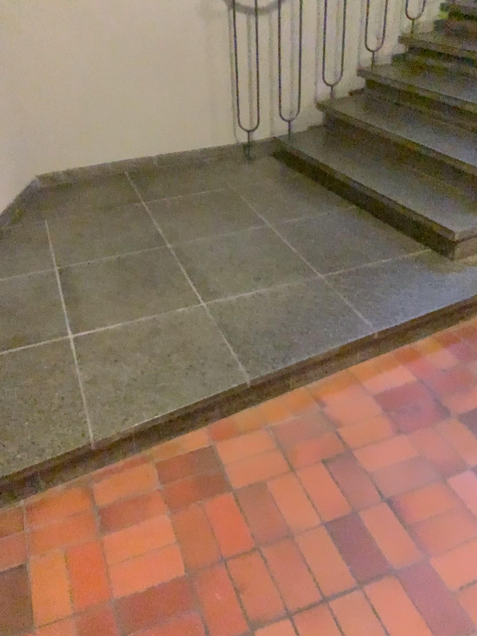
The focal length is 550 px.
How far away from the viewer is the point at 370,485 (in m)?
1.70

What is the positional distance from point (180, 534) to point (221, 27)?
301cm

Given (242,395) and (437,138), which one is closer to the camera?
(242,395)

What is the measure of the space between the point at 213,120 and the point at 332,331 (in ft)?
7.10

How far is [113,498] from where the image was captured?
170 cm

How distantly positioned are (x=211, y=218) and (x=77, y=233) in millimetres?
720

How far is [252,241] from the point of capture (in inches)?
108

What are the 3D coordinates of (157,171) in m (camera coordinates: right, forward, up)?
(-0.54, 3.60, 0.96)

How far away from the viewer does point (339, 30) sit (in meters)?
3.65

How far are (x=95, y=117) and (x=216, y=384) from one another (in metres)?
2.27

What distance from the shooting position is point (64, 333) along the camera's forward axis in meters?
2.17

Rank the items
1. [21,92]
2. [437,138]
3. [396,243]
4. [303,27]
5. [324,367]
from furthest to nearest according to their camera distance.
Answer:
[303,27] > [21,92] > [437,138] > [396,243] > [324,367]

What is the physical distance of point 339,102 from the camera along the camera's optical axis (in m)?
3.51

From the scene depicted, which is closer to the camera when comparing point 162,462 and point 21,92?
point 162,462

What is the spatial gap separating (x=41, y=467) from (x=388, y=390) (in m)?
1.23

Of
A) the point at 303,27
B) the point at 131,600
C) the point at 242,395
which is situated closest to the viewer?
the point at 131,600

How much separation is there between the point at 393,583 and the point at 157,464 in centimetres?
79

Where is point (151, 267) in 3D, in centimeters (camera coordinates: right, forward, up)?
(-41, 259, 24)

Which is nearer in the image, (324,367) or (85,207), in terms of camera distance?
(324,367)

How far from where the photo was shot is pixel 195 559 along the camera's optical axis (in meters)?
1.53

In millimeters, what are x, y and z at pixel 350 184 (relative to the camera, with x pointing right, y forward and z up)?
(597, 2930, 714)

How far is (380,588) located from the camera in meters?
1.45

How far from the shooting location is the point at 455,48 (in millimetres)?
3425
